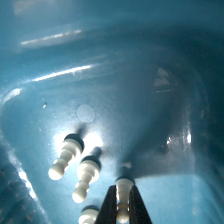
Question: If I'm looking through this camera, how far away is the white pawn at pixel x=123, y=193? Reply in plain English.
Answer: About 9.5 centimetres.

